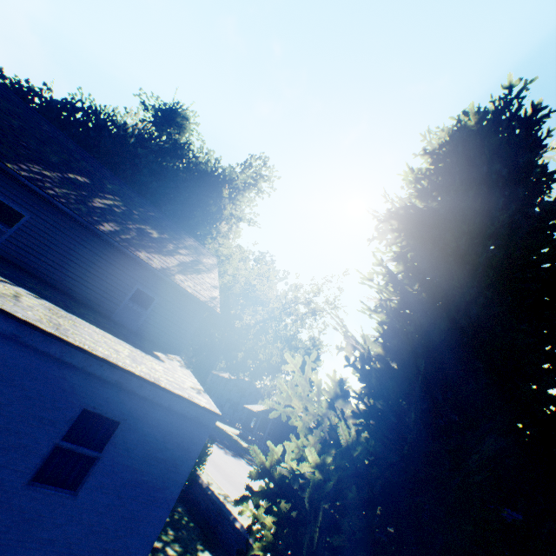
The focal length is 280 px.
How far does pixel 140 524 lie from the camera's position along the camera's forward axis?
20.2ft

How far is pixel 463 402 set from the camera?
17.9 ft

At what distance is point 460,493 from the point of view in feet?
10.0

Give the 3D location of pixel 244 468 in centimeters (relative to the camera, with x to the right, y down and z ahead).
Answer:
(-271, 1542, 2248)

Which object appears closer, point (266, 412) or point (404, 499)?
point (404, 499)

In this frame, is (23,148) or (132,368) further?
(23,148)

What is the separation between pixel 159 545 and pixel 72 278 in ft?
28.2

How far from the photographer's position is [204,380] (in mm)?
20000

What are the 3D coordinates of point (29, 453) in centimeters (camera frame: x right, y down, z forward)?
(-464, 326, 518)

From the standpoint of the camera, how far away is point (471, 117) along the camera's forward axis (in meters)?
7.01

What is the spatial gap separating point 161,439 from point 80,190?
10289 mm

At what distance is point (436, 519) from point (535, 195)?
23.6ft

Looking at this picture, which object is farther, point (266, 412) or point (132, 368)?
point (266, 412)

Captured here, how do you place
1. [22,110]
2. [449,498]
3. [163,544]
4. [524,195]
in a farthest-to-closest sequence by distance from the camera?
[22,110]
[163,544]
[524,195]
[449,498]

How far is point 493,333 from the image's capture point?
4.75m

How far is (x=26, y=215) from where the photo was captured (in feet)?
30.5

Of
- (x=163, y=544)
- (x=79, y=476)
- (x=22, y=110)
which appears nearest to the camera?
(x=79, y=476)

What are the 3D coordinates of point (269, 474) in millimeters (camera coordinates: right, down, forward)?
(-141, 3373, 4766)

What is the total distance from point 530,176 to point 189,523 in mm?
14484

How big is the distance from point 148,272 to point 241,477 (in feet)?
52.9

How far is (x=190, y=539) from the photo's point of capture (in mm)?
8430

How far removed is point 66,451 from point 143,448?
58.2 inches

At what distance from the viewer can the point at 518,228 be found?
677cm
